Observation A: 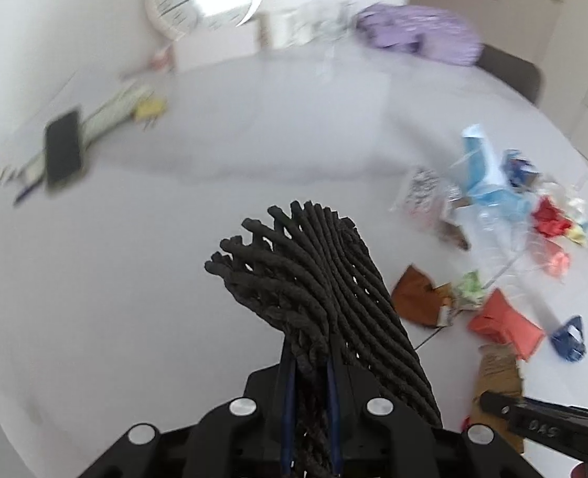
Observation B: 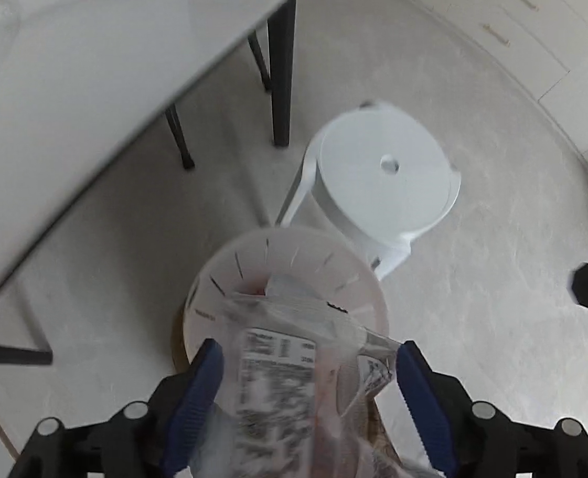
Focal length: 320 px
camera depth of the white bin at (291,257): 48.9 cm
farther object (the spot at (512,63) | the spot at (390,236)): the spot at (512,63)
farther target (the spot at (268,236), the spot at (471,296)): the spot at (471,296)
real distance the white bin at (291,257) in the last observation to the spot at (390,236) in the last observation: 17.2 cm
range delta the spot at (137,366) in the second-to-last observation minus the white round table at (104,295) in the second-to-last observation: -4.2 cm
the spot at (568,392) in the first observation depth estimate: 21.4 cm
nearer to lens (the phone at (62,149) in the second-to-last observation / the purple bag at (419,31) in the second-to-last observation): the phone
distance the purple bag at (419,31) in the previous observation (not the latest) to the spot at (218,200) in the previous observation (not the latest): 72.5 cm
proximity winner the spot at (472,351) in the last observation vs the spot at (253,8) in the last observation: the spot at (253,8) in the last observation
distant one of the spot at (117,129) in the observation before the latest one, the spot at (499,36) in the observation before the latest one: the spot at (499,36) in the observation before the latest one
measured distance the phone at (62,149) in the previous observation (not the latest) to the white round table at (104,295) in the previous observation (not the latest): 28.1 cm
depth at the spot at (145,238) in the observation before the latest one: 32.4 cm
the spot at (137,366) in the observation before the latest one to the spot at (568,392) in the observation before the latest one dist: 42.3 cm
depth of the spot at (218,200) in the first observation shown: 35.8 cm
